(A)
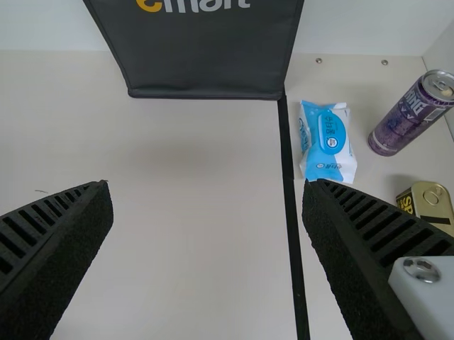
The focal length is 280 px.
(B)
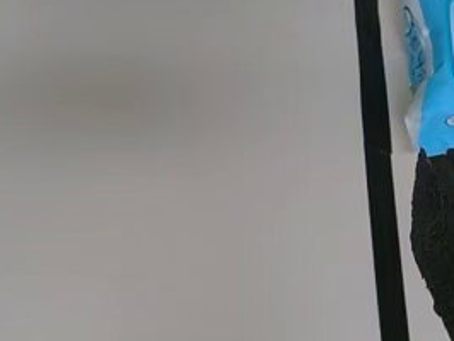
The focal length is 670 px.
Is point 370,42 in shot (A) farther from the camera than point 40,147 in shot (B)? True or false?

true

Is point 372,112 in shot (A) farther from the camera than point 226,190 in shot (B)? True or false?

true

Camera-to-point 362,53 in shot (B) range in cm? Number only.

50.2

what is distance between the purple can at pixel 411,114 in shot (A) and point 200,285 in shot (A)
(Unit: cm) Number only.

39.0

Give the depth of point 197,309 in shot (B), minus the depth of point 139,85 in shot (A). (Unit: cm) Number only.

-9.0

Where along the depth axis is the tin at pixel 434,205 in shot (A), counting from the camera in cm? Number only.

40.9

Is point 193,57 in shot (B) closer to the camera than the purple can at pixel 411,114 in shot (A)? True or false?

false

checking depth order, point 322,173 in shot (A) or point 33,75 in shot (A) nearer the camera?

point 322,173 in shot (A)

